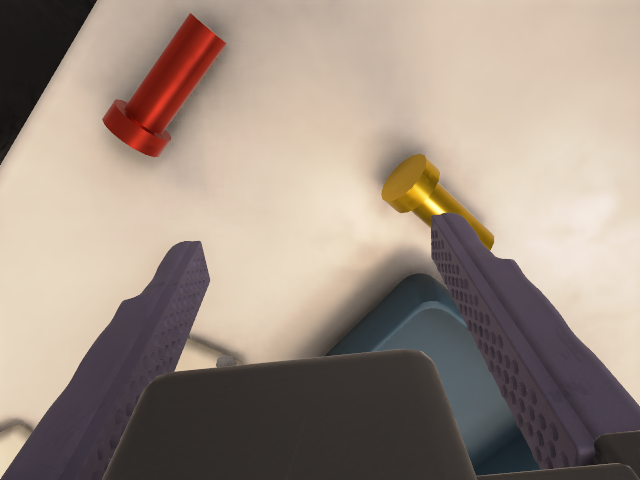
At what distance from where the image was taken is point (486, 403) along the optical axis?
253mm

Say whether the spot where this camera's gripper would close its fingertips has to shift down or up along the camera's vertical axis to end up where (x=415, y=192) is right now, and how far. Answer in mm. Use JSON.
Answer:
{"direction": "up", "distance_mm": 21}

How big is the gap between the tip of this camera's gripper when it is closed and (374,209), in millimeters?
50

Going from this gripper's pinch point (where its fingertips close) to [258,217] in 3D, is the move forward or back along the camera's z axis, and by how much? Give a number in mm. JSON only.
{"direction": "forward", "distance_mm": 40}

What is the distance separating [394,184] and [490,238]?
0.161 ft

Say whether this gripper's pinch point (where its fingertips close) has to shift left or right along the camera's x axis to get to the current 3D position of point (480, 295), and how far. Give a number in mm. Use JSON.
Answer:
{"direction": "right", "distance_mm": 40}

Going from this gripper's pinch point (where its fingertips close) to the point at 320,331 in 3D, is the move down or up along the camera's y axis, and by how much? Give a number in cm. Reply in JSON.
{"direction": "down", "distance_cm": 4.3}

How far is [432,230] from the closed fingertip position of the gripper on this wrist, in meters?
0.041

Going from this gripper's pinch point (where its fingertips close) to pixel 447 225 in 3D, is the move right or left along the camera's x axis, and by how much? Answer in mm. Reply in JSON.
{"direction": "right", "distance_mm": 43}

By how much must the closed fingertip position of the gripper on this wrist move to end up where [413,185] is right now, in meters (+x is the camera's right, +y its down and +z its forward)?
(0.037, -0.024, 0.010)

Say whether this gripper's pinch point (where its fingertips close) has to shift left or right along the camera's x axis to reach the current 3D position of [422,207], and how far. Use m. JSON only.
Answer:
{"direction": "right", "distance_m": 0.042}

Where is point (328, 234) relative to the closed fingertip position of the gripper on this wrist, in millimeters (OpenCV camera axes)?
(5, -6, 44)

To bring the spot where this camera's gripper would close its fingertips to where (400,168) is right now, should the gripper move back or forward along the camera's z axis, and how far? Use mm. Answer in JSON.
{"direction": "forward", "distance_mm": 27}

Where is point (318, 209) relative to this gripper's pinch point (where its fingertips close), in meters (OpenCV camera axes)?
(0.000, -0.017, 0.039)

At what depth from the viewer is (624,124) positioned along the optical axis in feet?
0.641

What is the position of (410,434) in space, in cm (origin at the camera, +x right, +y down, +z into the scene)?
(0.8, 1.6, 3.9)

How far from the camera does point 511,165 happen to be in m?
0.202

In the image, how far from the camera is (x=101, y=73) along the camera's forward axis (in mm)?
182

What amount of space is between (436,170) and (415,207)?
0.017m
